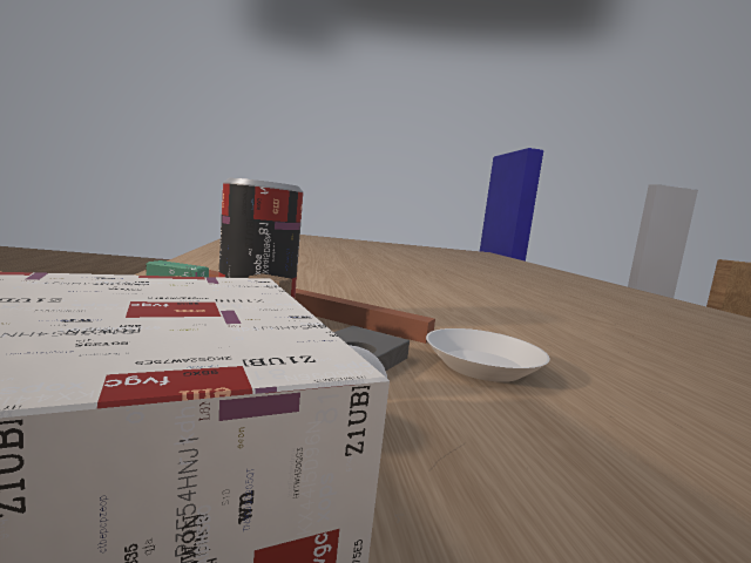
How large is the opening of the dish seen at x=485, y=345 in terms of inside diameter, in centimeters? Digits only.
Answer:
9
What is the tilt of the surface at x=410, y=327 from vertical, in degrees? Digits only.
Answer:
0
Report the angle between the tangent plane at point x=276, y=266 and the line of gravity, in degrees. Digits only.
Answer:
0
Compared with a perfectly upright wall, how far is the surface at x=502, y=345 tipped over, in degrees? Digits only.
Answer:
45
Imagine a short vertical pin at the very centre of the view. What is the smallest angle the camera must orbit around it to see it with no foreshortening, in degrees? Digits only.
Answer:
9
